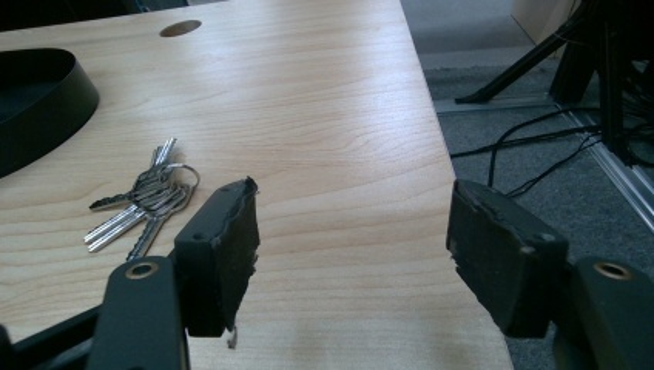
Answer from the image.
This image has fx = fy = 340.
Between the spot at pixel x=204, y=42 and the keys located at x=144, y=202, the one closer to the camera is the keys located at x=144, y=202.
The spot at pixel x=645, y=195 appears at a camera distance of 36 inches.
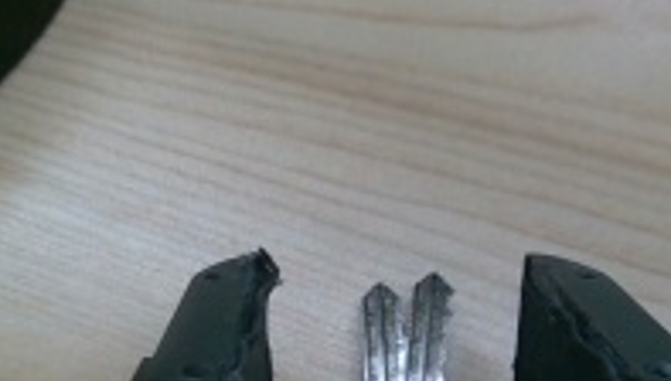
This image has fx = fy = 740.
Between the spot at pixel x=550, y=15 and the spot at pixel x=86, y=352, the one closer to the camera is the spot at pixel x=86, y=352.
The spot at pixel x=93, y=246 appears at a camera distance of 5 inches.
